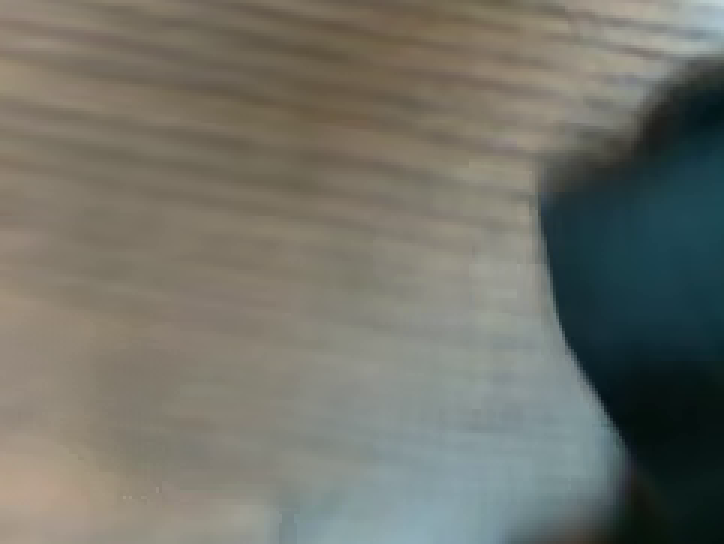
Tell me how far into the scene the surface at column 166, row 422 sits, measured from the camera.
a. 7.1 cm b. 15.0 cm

b.

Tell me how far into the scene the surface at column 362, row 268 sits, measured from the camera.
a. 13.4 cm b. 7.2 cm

a.

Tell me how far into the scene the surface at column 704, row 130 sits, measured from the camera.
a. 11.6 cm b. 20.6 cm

a.

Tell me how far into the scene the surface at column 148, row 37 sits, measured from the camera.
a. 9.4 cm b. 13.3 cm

b.

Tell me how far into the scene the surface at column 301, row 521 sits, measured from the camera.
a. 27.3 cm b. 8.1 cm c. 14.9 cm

c.

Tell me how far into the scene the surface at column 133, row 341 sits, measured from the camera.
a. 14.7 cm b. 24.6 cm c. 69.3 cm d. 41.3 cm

a.

